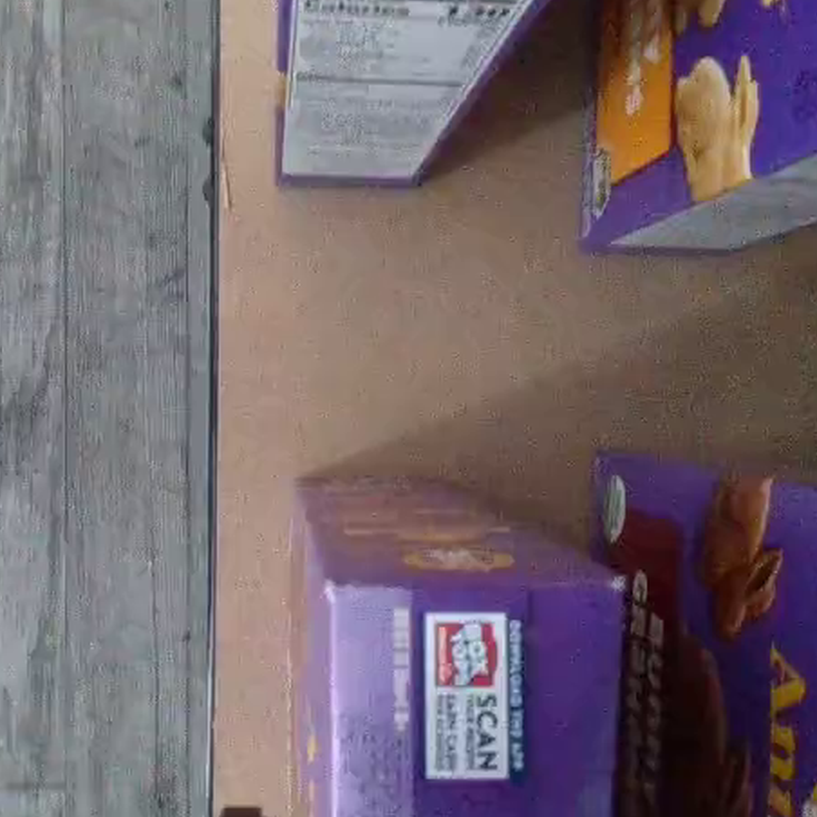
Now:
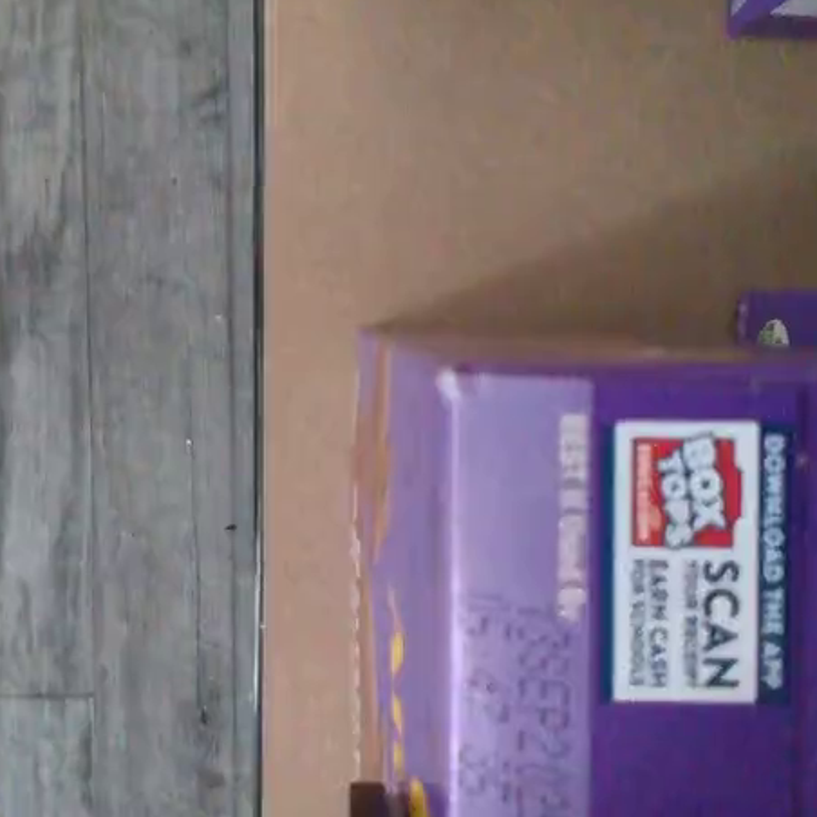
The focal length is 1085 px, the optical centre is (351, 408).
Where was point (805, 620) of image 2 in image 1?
[534, 728]
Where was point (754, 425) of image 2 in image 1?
[503, 614]
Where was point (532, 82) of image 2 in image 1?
[429, 285]
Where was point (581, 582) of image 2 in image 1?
[406, 709]
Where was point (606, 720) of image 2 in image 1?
[422, 790]
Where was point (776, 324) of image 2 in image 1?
[617, 479]
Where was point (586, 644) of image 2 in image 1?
[410, 745]
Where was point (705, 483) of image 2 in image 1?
[476, 649]
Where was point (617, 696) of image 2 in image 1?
[428, 776]
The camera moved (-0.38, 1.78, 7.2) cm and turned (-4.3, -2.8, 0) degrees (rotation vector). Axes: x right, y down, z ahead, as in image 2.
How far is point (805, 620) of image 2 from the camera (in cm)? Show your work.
Match in image 1: (534, 728)
Lens distortion: small
With the camera's turn undone = (534, 728) rotated by (4.3, 2.8, 0) degrees = (585, 644)
Shift in x = 585 - 805 = -220 px
Pixels from centre = 585 - 351 = 234 px
Depth = (focal length · move right - pixels from centre · move ahead) / shift = (1085 · (-0.38) - 234 · 7.2) / (-220) = (-412.3 - 1684.8) / (-220) = -2097.1 / (-220) = 9.5 cm
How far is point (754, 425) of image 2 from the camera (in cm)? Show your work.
Match in image 1: (503, 614)
Lens distortion: small
With the camera's turn undone = (503, 614) rotated by (4.3, 2.8, 0) degrees = (555, 532)
Shift in x = 555 - 754 = -199 px
Pixels from centre = 555 - 351 = 204 px
Depth = (focal length · move right - pixels from centre · move ahead) / shift = (1085 · (-0.38) - 204 · 7.2) / (-199) = (-412.3 - 1468.8) / (-199) = -1881.1 / (-199) = 9.5 cm
